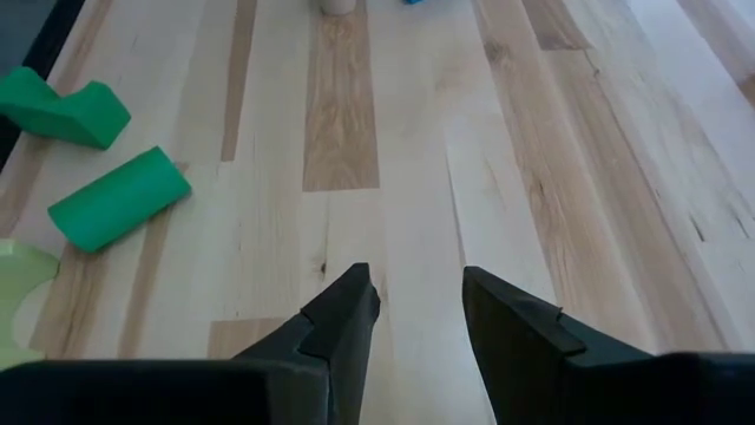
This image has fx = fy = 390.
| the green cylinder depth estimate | 7.7 in |
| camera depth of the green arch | 8.6 in |
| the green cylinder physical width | 1.2 in |
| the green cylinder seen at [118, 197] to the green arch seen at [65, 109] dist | 2.9 in |
